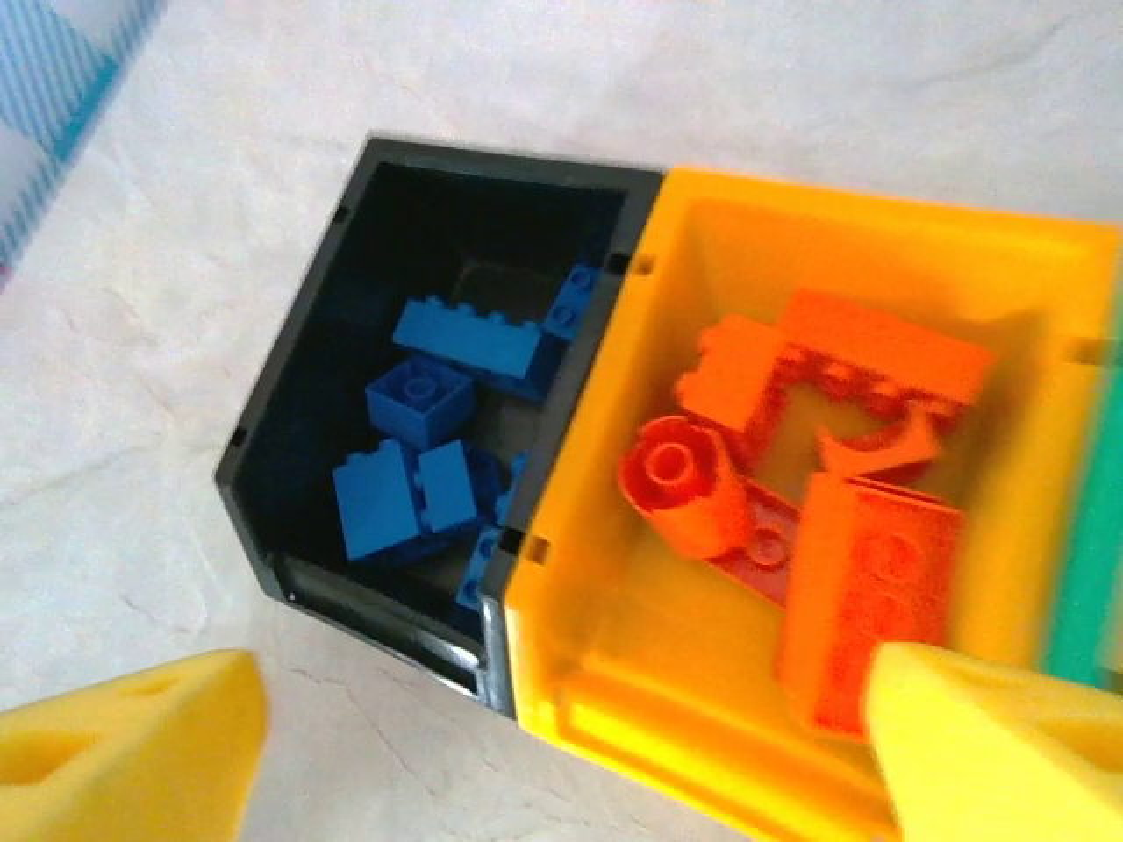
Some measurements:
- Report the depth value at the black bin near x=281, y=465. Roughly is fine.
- The black bin near x=281, y=465 has a depth from the camera of 25 cm.
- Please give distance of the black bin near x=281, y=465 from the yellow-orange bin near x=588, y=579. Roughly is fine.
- In the real scene, the black bin near x=281, y=465 and the yellow-orange bin near x=588, y=579 are separated by 12 cm, point to point.
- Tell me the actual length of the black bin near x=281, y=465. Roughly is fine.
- From one end to the other, the black bin near x=281, y=465 is roughly 18 cm.
